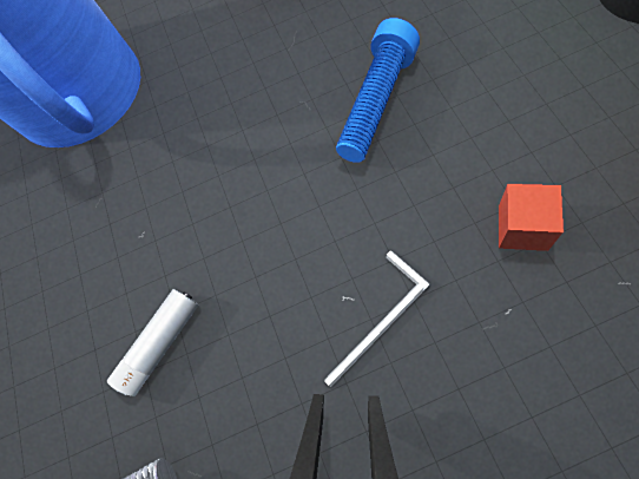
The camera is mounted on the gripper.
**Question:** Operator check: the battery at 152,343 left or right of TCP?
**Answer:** Pretty sure it's left.

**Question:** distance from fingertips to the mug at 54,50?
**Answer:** 22.1cm in a straight line.

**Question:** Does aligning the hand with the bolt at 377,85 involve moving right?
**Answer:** Yes.

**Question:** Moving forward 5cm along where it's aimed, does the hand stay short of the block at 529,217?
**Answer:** No.

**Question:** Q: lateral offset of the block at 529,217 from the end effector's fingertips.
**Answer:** For the block at 529,217: 7.8cm to the right.

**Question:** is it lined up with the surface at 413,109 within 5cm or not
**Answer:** No.

